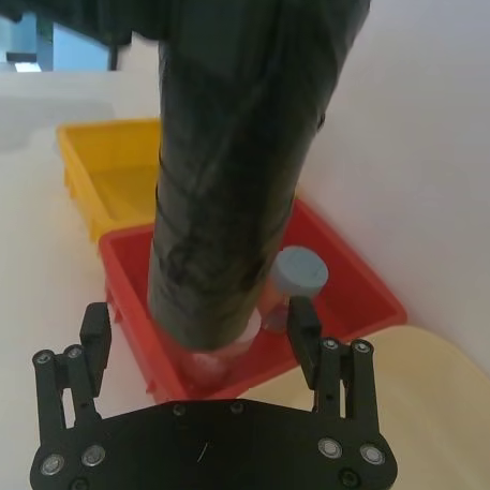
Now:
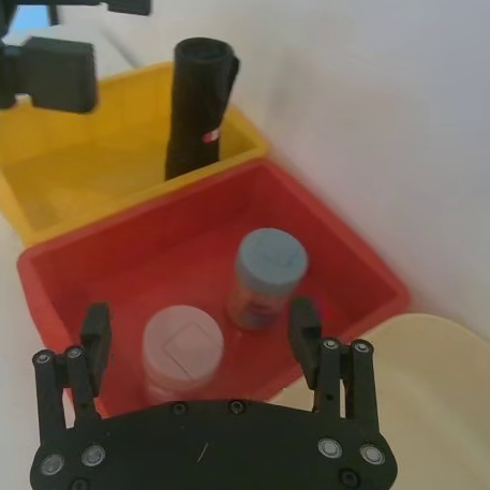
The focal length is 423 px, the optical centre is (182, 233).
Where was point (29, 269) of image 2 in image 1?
[109, 248]
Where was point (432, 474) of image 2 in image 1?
[414, 465]
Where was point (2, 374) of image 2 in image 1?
[66, 335]
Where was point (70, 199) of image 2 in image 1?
[127, 208]
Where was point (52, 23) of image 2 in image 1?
[111, 68]
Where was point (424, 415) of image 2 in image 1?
[410, 419]
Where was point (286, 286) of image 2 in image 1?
[311, 291]
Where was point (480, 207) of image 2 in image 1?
[466, 247]
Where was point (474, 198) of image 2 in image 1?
[462, 240]
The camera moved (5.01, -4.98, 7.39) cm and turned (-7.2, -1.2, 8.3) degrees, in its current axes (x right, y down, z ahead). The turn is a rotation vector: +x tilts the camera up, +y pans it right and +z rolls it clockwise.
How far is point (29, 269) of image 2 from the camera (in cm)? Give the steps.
In image 1: (109, 248)
Lens distortion: small
Corrected for the turn = (109, 248) rotated by (7.2, 1.2, -8.3) degrees = (117, 205)
Parallax in x = 117 - 29 = 88 px
Pixels from centre = 117 - 182 = -65 px
Depth = (focal length * move right - pixels from centre * move ahead) / parallax = (423 * 5.01 - (-65) * 7.39) / 88 = (2119.23 - (-480.35)) / 88 = 2599.58 / 88 = 29.5 cm
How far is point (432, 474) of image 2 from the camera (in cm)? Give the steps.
In image 1: (414, 465)
Lens distortion: small
Corrected for the turn = (414, 465) rotated by (7.2, 1.2, -8.3) degrees = (439, 368)
Parallax in y = 368 - 474 = -106 px
Pixels from centre = 368 - 233 = 135 px
Depth = (focal length * move down - pixels from centre * move ahead) / parallax = (423 * (-4.98) - 135 * 7.39) / (-106) = (-2106.54 - 997.65) / (-106) = -3104.19 / (-106) = 29.3 cm
